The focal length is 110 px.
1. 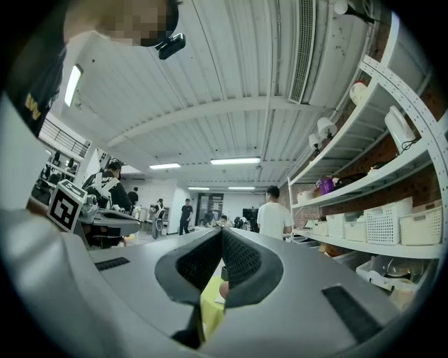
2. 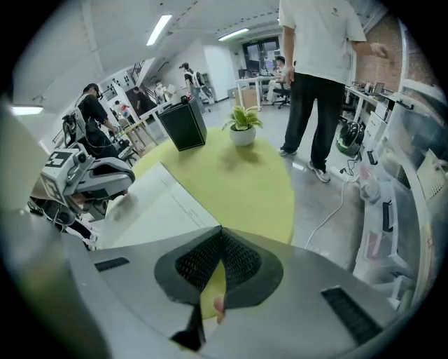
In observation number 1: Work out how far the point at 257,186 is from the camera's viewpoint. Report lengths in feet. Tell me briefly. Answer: Roughly 16.4 feet.
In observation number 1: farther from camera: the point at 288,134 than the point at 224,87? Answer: Yes
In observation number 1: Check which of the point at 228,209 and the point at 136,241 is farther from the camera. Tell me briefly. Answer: The point at 228,209.
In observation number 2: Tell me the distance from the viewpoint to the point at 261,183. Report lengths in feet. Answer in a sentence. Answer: The point at 261,183 sits about 0.6 feet away.
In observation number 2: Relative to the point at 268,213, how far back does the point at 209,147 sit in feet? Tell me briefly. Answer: 0.5 feet behind.
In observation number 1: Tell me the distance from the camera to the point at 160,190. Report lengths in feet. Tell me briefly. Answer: 15.9 feet.
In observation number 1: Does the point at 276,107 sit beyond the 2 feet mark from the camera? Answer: Yes
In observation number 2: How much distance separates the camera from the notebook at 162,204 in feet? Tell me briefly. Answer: 0.6 feet.
